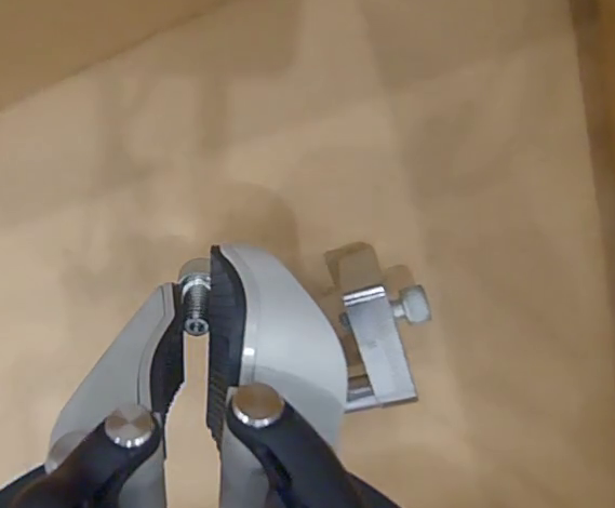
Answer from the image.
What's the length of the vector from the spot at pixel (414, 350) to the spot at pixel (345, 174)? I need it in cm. 5.5 cm or so.
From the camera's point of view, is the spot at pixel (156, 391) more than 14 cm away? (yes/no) No.
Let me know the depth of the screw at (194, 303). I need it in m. About 0.121 m.
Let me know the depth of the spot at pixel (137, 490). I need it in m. Approximately 0.079 m.
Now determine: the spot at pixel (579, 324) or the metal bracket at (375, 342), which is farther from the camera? The spot at pixel (579, 324), I'd say.
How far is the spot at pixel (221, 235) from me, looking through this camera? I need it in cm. Around 14.2 cm.
